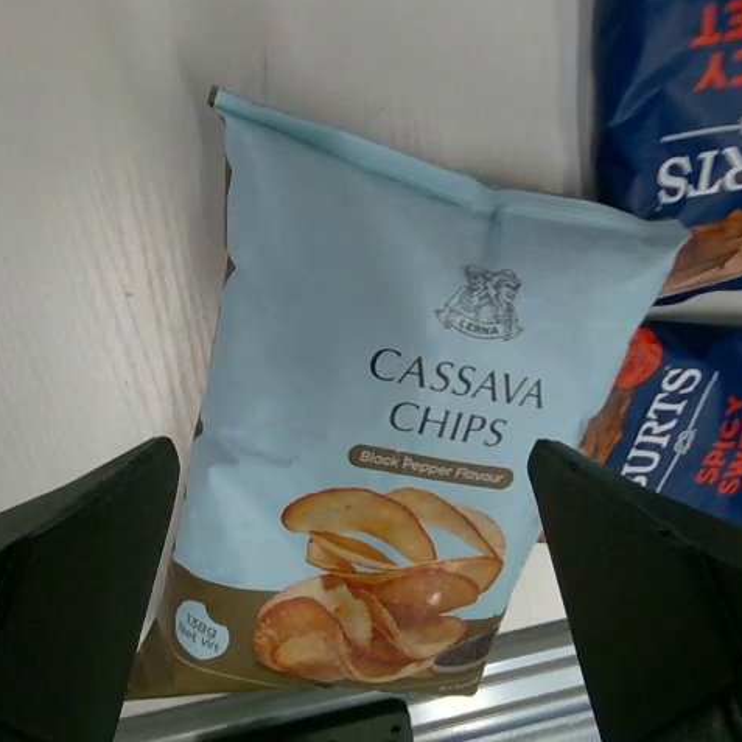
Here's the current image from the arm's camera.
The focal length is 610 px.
Vertical direction of the light blue Cassava bag at (423, 321) from the thin metal strip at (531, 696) in the frame: up
to get centred horizontally in the frame, the thin metal strip needs to go left.
the depth move for the light blue Cassava bag at (423, 321) to reach the thin metal strip, relative to the camera, is farther
The correct sideways move for the gripper to line up with the light blue Cassava bag at (423, 321) is to the right.
